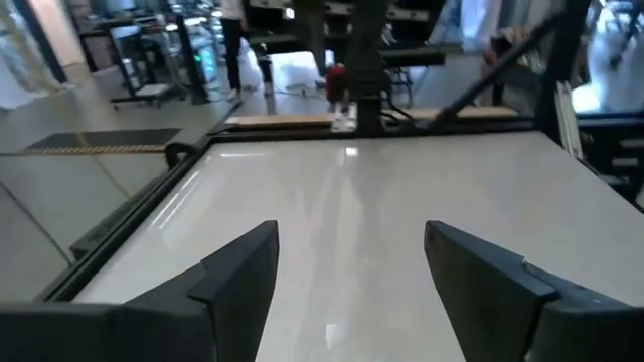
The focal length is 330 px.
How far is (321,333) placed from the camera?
33.6 centimetres

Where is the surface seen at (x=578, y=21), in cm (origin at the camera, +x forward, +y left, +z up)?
(57.4, -45.0, 29.0)

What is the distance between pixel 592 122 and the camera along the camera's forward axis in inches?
26.72

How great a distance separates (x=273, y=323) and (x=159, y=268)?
192mm

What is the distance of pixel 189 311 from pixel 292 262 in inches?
15.10

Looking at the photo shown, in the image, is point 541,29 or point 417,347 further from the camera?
point 541,29

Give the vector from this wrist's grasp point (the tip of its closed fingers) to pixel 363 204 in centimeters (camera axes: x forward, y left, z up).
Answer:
(41.1, -5.2, -1.3)

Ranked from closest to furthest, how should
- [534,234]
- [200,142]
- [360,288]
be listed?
[360,288], [534,234], [200,142]

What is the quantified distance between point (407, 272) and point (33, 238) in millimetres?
2681

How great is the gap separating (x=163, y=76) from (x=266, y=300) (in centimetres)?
534.7

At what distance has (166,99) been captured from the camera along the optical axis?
454.8 cm

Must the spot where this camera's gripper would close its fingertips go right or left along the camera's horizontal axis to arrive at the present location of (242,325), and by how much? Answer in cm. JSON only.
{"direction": "left", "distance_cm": 2.8}

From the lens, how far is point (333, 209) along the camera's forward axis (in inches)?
20.37

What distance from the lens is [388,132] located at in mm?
733

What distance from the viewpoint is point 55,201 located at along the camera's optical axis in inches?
98.28

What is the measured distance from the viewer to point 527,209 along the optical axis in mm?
474

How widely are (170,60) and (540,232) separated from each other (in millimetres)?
4944

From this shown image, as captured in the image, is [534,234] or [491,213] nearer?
[534,234]

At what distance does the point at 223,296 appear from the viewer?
62 mm

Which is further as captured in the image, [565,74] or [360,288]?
[565,74]

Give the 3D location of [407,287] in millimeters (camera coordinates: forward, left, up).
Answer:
(376, -95, -119)

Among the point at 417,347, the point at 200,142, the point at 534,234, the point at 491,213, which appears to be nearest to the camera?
the point at 417,347

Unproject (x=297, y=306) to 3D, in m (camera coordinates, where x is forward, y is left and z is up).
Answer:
(0.367, 0.031, -0.137)

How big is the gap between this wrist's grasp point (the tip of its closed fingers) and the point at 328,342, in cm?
25.8

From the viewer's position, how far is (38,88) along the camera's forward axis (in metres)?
4.77

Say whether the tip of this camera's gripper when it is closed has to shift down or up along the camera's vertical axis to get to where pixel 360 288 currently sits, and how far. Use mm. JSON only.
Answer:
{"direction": "down", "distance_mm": 102}

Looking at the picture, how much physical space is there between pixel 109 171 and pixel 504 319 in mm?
3387
